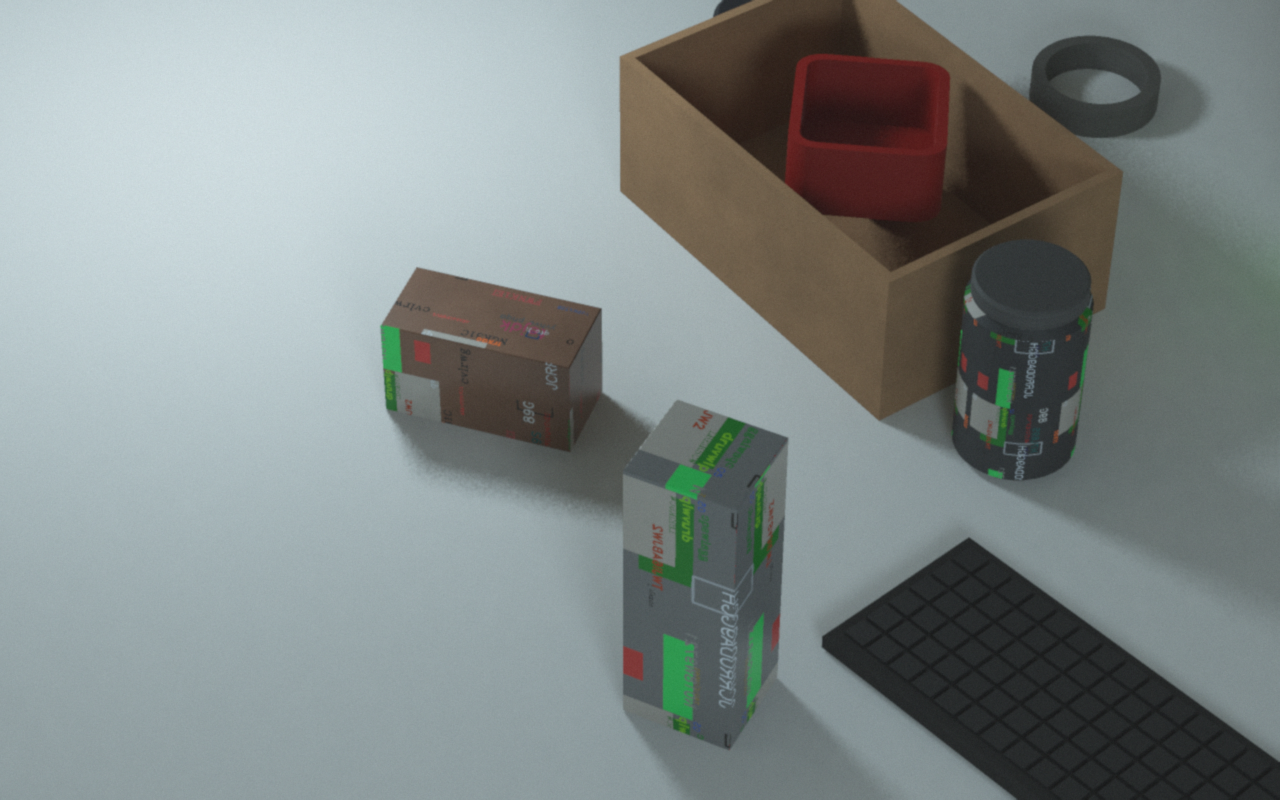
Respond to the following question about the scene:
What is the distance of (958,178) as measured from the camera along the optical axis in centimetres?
226.2

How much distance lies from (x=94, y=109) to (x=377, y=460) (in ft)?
1.47

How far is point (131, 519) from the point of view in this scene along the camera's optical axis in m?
2.03

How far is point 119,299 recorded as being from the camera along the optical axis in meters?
2.19

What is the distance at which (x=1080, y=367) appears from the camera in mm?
2009

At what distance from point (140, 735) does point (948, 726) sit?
1.586ft

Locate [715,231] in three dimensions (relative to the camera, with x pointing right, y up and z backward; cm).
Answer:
(5.2, 11.7, -218.6)

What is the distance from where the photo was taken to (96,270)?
2.21m

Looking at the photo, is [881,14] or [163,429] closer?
[163,429]

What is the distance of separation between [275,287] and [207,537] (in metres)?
0.25

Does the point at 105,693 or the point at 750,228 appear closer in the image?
the point at 105,693

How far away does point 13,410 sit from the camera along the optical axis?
2107 millimetres

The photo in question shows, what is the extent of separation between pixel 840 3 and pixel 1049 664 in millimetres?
597

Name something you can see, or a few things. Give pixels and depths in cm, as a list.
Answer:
- bin [869,136]: 221.6 cm

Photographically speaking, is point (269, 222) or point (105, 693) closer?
point (105, 693)

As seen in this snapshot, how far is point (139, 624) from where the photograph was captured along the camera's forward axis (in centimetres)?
196.1

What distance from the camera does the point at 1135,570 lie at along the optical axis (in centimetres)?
199.8

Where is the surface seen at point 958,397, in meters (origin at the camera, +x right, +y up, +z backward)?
(0.206, 0.002, -2.046)
